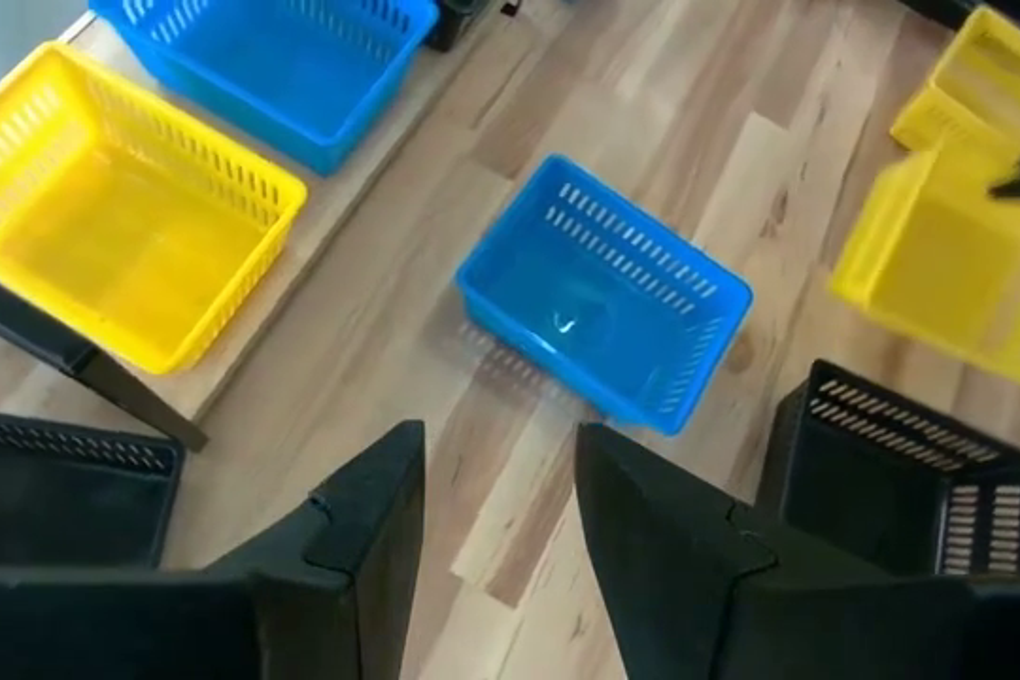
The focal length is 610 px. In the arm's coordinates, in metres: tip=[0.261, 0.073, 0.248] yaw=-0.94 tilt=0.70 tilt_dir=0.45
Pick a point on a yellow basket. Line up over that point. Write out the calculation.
Yellow basket: at (80, 189)
Where the gripper would land: (410, 527)
Error right in the image ≈ -0.197 m
Error up in the image ≈ 0.182 m
Image right, in the arm's axes = (cos(yaw), sin(yaw)) = (cos(-0.94), sin(-0.94)) = (0.590, -0.808)
Image up, in the arm's axes = (-sin(yaw), cos(yaw)) = (0.808, 0.590)
Move = error right × image right + error up × image up = -0.197 × (0.590, -0.808) + 0.182 × (0.808, 0.590) = (0.031, 0.267) m
New position = tip + move = (0.261, 0.073) + (0.031, 0.267) = (0.292, 0.340) m
Length of the move = √(0.031² + 0.267²) = 0.269 m
Lined up already (within 0.02 m)? 0.269 ≥ 0.02, so no
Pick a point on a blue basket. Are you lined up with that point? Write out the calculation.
Blue basket: at (592, 289)
Where the gripper would land: (410, 527)
Error right in the image ≈ 0.123 m
Error up in the image ≈ 0.158 m
Image right, in the arm's axes = (cos(yaw), sin(yaw)) = (cos(-0.94), sin(-0.94)) = (0.590, -0.808)
Image up, in the arm's axes = (-sin(yaw), cos(yaw)) = (0.808, 0.590)
Move = error right × image right + error up × image up = 0.123 × (0.590, -0.808) + 0.158 × (0.808, 0.590) = (0.200, -0.006) m
New position = tip + move = (0.261, 0.073) + (0.200, -0.006) = (0.461, 0.067) m
Length of the move = √(0.200² + (-0.006)²) = 0.200 m
Lined up (within 0.02 m)? 0.200 ≥ 0.02, so no
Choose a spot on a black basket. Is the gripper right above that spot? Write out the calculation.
Black basket: at (890, 480)
Where the gripper would land: (410, 527)
Error right in the image ≈ 0.330 m
Error up in the image ≈ 0.029 m
Image right, in the arm's axes = (cos(yaw), sin(yaw)) = (cos(-0.94), sin(-0.94)) = (0.590, -0.808)
Image up, in the arm's axes = (-sin(yaw), cos(yaw)) = (0.808, 0.590)
Move = error right × image right + error up × image up = 0.330 × (0.590, -0.808) + 0.029 × (0.808, 0.590) = (0.218, -0.250) m
New position = tip + move = (0.261, 0.073) + (0.218, -0.250) = (0.479, -0.177) m
Length of the move = √(0.218² + (-0.250)²) = 0.332 m
Lined up (within 0.02 m)? 0.332 ≥ 0.02, so no
